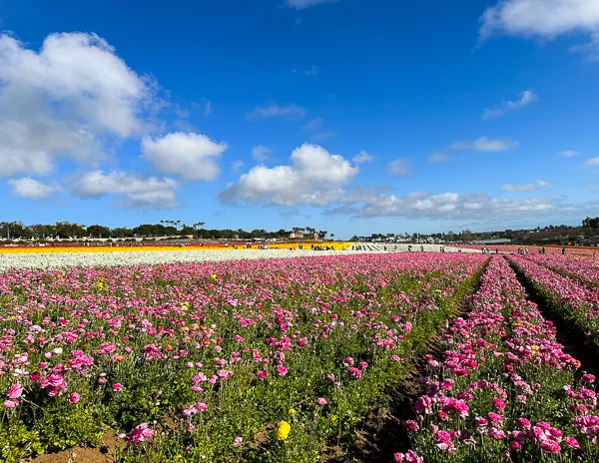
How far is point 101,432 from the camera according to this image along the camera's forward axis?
4258 mm

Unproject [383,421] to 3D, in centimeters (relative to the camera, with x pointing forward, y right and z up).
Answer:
(552, 131, -295)

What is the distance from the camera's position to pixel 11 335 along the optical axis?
6.27 meters

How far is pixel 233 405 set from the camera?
4.87m

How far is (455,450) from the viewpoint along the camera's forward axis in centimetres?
359

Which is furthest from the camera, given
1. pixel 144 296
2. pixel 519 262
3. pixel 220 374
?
pixel 519 262

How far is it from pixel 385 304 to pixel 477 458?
291 inches

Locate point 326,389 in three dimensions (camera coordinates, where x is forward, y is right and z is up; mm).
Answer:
(5699, 440, -2536)

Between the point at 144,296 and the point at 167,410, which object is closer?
the point at 167,410

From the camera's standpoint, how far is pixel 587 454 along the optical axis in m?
3.78

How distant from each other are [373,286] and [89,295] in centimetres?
974

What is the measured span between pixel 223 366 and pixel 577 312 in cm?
1192

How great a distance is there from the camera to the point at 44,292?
9.84 meters

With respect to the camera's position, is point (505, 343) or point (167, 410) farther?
point (505, 343)

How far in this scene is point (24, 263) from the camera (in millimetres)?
20906

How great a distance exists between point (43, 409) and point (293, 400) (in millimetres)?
3184

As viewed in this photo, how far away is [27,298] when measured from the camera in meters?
10.0

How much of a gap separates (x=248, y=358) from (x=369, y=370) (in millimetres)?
2276

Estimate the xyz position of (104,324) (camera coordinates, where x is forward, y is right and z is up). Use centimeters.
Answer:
(768, -422, -202)

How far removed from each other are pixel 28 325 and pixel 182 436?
530cm

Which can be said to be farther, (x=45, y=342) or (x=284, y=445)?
(x=45, y=342)

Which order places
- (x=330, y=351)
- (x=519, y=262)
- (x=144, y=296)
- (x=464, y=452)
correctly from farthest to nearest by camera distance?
(x=519, y=262)
(x=144, y=296)
(x=330, y=351)
(x=464, y=452)

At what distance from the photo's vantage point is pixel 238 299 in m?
9.39
